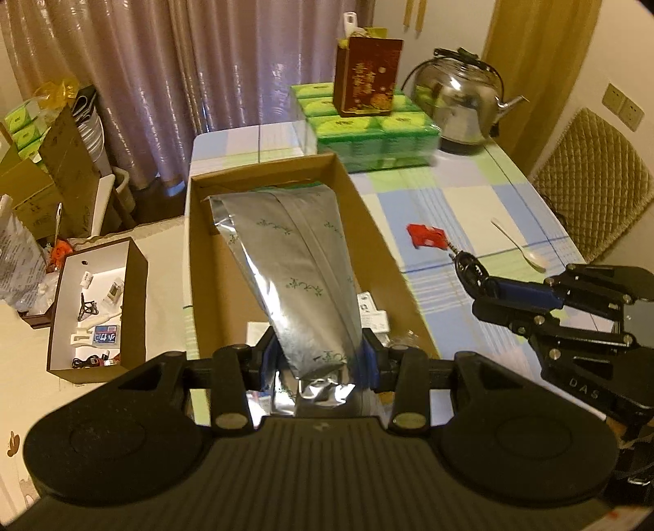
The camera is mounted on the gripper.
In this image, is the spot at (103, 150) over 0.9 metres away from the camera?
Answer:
yes
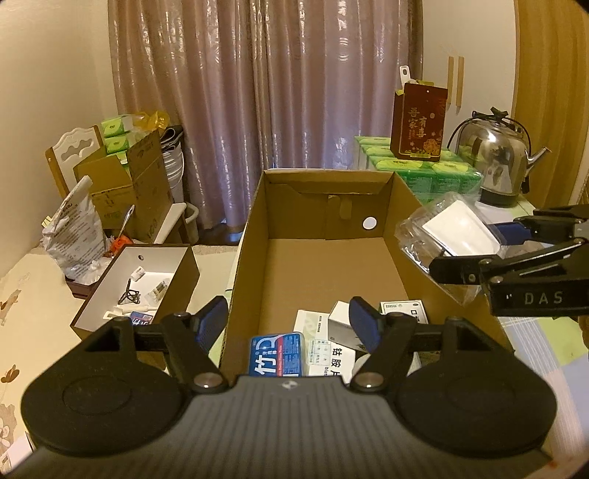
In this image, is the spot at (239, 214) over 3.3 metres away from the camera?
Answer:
no
